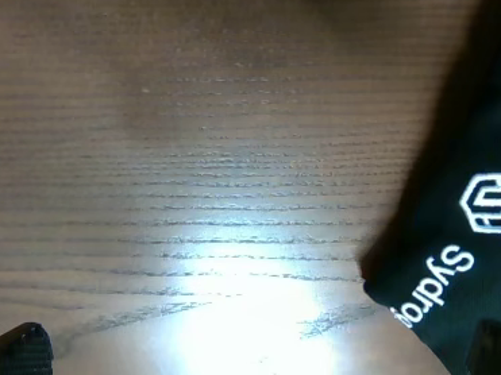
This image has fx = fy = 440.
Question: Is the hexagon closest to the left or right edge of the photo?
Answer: right

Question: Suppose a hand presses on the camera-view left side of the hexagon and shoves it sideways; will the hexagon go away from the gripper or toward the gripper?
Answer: away from the gripper

